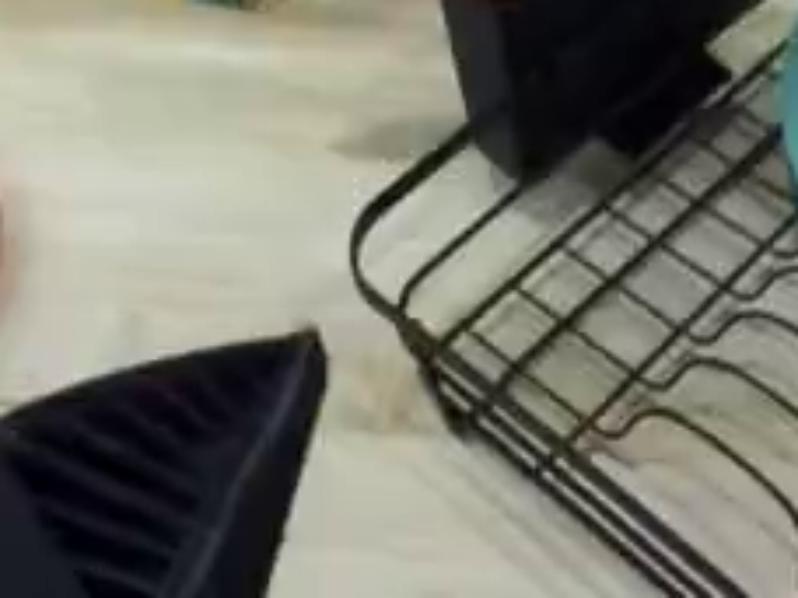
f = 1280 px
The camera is 442 mm above the table.
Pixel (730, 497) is 0 mm above the table.
